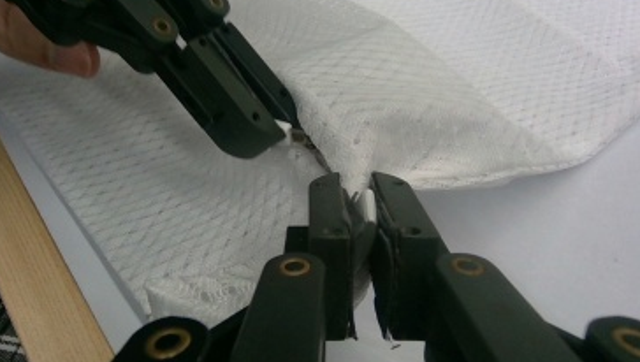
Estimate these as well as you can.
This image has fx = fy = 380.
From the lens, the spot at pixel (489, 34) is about 9.6 inches away.
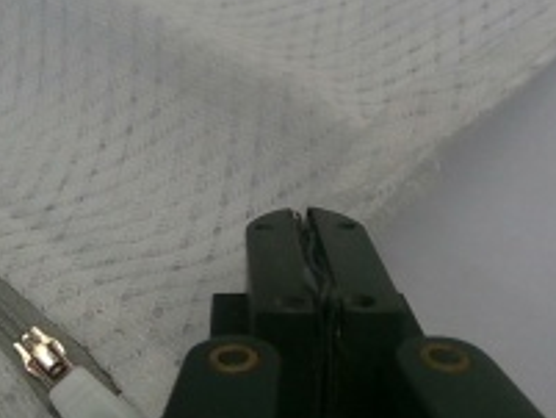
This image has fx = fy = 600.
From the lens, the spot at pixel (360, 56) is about 7.1 inches away.
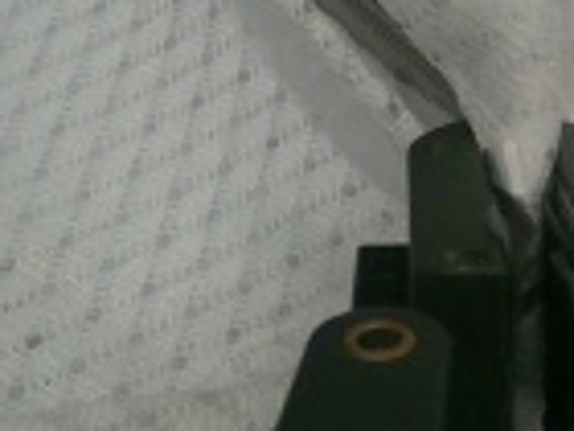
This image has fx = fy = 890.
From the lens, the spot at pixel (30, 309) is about 5.2 inches away.
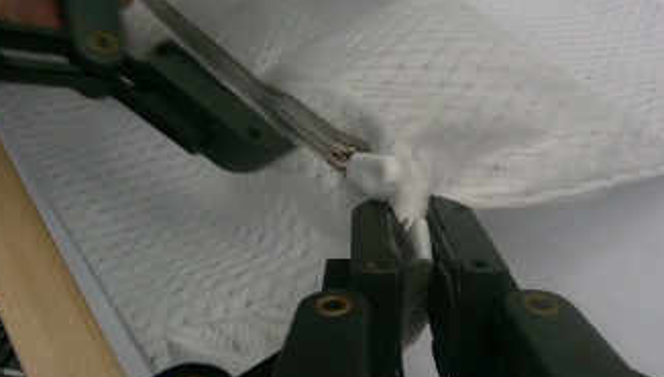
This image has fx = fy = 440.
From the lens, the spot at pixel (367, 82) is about 4.9 inches away.
